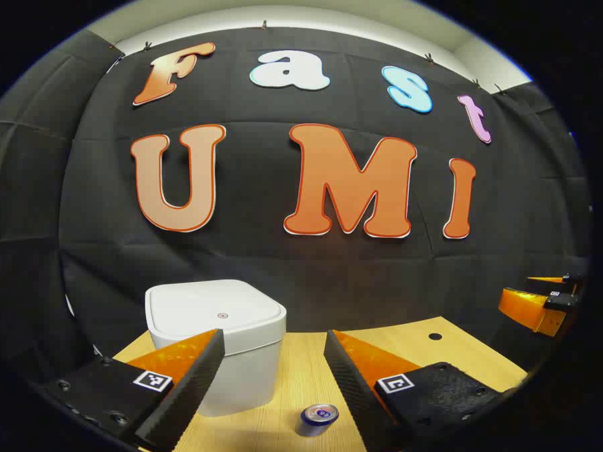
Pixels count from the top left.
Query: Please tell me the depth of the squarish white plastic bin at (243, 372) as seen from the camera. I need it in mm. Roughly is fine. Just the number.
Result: 255
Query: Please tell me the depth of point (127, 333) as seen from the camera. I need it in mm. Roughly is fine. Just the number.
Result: 491
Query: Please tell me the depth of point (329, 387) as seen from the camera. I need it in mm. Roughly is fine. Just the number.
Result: 381
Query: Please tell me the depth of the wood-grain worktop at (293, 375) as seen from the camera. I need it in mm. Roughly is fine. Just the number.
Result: 431
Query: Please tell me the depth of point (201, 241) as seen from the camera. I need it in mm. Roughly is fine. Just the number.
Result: 519
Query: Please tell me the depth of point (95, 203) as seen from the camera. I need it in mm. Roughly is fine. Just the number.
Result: 411
